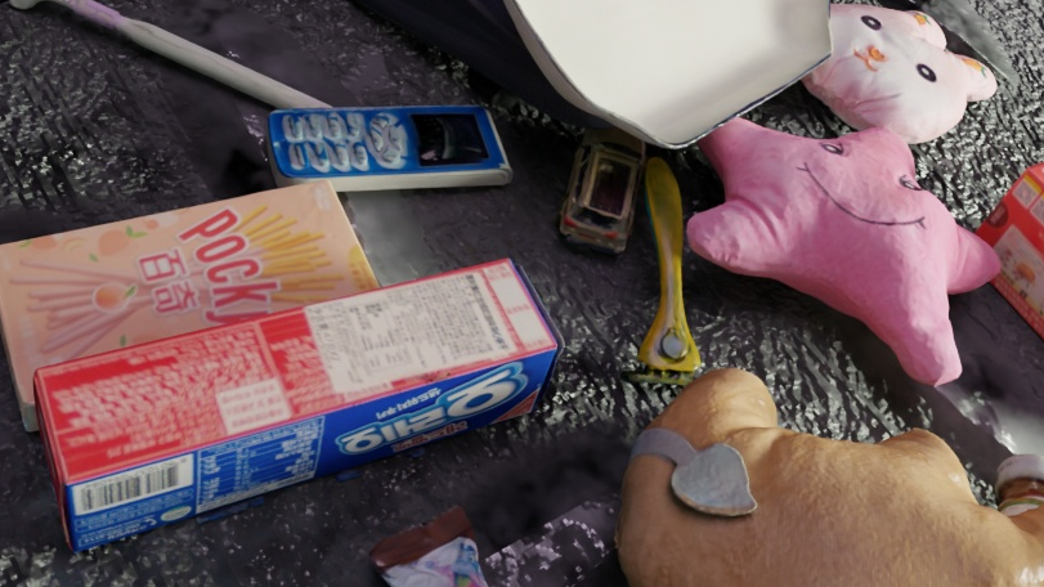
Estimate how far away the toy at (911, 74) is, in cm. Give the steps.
Endpoints: (829, 21), (998, 88)
Actual span ≈ 12.0 cm
Span in the image = sqrt((998 - 829)^2 + (88 - 21)^2) = 182 px
Focal length ≈ 1180 px
Depth = focal length * actual span / span in the image = 1180 * 12.0 / 182 = 77.8 cm
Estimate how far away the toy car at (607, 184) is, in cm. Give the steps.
Endpoints: (618, 129), (589, 248)
Actual span ≈ 6.7 cm
Span in the image = sqrt((618 - 589)^2 + (248 - 129)^2) = 122 px
Depth = focal length * actual span / span in the image = 1180 * 6.7 / 122 = 64.8 cm
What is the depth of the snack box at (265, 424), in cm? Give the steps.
Endpoints: (48, 461), (543, 307)
Actual span ≈ 21.9 cm
Span in the image = sqrt((543 - 48)^2 + (461 - 307)^2) = 518 px
Depth = focal length * actual span / span in the image = 1180 * 21.9 / 518 = 49.9 cm
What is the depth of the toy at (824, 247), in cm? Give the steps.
Endpoints: (703, 139), (970, 291)
Actual span ≈ 16.9 cm
Span in the image = sqrt((970 - 703)^2 + (291 - 139)^2) = 307 px
Depth = focal length * actual span / span in the image = 1180 * 16.9 / 307 = 65.0 cm
